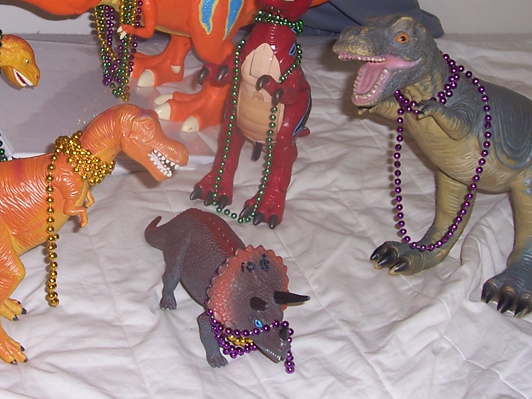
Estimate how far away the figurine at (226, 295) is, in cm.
97.0
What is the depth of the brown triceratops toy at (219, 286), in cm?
97.0
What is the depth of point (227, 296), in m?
0.920
